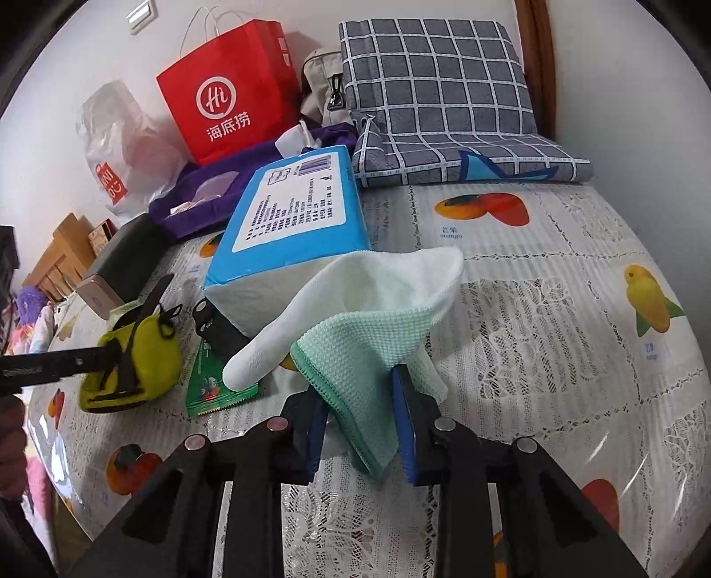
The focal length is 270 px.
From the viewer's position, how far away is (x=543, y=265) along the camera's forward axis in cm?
15.9

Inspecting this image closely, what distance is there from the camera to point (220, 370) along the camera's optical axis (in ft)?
0.48

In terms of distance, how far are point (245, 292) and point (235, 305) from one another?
13 millimetres

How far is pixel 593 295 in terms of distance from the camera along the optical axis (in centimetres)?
13.4

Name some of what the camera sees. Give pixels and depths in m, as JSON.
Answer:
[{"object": "black clip", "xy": [218, 329], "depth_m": 0.164}, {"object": "red paper bag", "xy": [226, 98], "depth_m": 0.331}, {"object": "checked grey cushion", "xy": [436, 102], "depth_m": 0.289}, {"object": "green sachet", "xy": [213, 387], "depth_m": 0.140}, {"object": "blue tissue pack", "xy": [293, 222], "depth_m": 0.138}]

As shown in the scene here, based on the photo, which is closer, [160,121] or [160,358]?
[160,358]

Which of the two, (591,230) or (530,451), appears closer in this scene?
(530,451)

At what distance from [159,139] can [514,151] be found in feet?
2.04

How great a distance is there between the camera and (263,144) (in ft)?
1.28

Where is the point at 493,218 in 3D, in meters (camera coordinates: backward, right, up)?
(-0.198, 0.108, 0.069)

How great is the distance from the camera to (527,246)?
0.17 meters

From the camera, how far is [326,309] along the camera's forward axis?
0.360ft

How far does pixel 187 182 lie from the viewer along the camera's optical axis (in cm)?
40.9

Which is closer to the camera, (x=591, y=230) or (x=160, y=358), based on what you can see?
(x=160, y=358)

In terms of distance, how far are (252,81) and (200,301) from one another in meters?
0.39

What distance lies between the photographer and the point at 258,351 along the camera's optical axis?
107 mm

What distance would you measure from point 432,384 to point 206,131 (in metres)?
0.55

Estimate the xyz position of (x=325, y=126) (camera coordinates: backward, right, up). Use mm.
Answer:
(-382, -58, 290)
